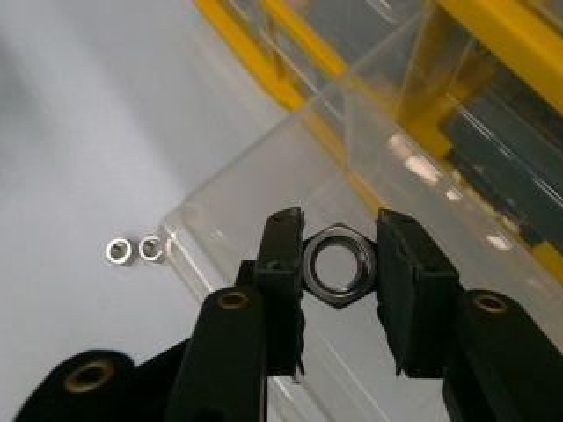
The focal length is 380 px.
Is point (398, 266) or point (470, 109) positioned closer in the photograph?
point (398, 266)

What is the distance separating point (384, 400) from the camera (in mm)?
267

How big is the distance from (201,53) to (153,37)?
55mm

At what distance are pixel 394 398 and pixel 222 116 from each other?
0.269 metres

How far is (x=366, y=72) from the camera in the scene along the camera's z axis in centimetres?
12.7

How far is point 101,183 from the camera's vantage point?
34.6 cm

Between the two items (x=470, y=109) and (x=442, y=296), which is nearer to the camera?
(x=442, y=296)

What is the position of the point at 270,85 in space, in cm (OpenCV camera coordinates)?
(-0.9, -10.7, 32.4)

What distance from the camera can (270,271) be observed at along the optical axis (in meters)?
0.075

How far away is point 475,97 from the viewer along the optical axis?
0.199 metres

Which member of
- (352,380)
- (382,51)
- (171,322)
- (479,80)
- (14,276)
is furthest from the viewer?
(14,276)

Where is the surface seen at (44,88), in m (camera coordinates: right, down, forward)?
(-0.232, -0.120, 0.385)

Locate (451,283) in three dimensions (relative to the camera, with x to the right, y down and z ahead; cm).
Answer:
(3.2, 1.4, 7.1)

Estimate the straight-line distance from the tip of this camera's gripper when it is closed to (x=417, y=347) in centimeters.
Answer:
4.4

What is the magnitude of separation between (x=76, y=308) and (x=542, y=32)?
0.346 metres

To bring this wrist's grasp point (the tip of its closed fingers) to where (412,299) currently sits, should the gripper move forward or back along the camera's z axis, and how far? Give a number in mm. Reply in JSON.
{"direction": "back", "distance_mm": 38}

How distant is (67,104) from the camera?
1.232 feet

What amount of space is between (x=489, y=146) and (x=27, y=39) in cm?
45.1

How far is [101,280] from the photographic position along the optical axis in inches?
12.63

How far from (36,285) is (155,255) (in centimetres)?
10.5

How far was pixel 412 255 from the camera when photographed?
0.078 meters

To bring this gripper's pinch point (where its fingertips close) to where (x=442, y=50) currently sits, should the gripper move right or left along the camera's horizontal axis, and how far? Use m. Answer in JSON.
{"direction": "right", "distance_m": 0.051}

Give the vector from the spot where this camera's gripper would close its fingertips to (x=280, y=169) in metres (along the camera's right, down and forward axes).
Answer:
(-0.015, -0.042, 0.215)

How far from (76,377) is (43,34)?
1.506 ft

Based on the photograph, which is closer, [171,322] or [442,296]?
[442,296]

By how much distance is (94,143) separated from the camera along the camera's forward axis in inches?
14.14

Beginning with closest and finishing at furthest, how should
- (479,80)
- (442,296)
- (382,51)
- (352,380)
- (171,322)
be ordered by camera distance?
(442,296), (382,51), (479,80), (352,380), (171,322)
